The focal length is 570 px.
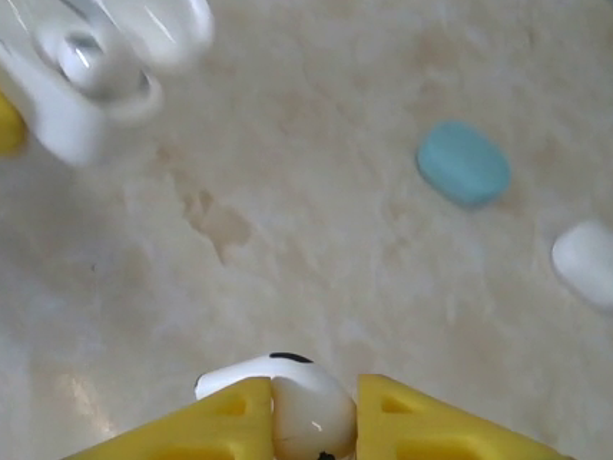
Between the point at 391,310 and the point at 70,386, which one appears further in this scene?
the point at 391,310

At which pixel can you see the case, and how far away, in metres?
(63, 60), 0.116 metres

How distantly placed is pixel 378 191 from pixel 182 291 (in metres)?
0.136

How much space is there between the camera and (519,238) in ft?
1.209

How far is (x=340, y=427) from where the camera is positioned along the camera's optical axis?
83mm

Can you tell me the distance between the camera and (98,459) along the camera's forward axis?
0.223ft

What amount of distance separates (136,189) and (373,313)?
150 mm

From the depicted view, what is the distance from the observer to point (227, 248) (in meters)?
0.314

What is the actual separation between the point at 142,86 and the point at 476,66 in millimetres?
352

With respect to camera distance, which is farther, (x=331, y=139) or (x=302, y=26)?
(x=302, y=26)

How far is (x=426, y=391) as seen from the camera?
312 millimetres

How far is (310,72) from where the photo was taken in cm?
37.8

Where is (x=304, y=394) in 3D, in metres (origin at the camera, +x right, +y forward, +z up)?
(0.000, 0.086, -0.025)

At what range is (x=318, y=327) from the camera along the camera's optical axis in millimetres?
311

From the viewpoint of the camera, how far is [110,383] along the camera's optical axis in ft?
0.894

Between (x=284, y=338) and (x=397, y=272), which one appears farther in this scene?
(x=397, y=272)

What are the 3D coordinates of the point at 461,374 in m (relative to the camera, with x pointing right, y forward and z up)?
(0.087, 0.322, -0.081)

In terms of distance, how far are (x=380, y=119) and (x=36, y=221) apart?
220 mm
